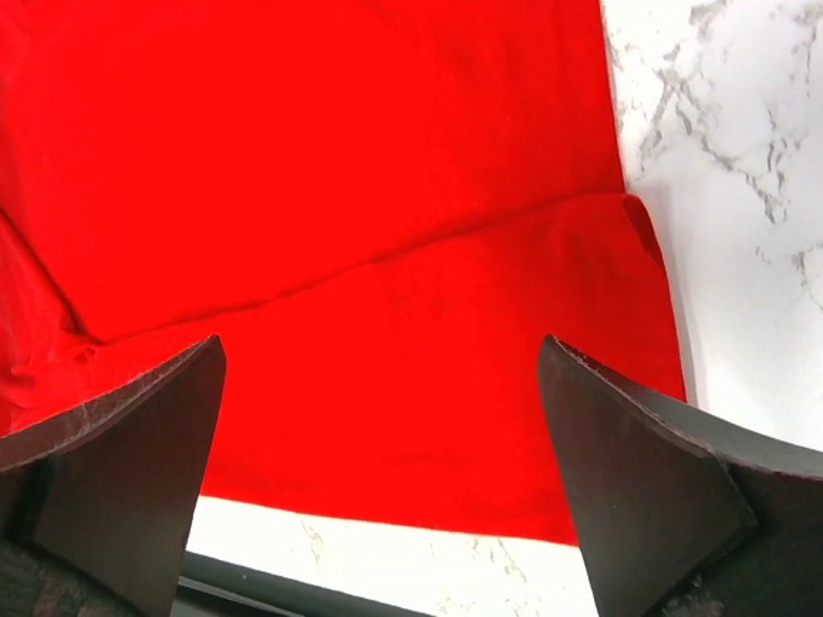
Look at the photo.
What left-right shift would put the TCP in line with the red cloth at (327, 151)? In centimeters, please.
Probably 2.4 centimeters left.
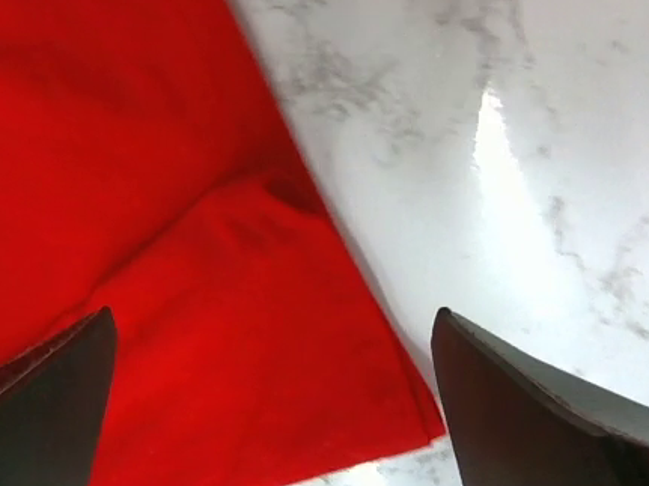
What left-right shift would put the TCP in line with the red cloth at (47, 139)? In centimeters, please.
Probably 7.9 centimeters left.
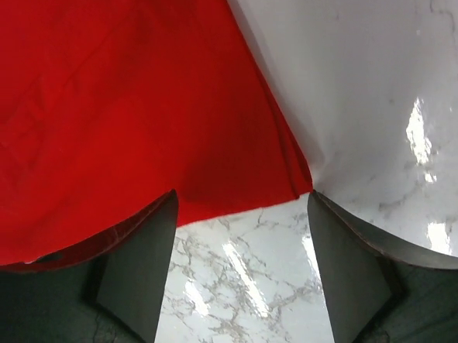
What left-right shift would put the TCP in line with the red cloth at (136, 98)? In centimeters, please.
Probably 5.3 centimeters left.
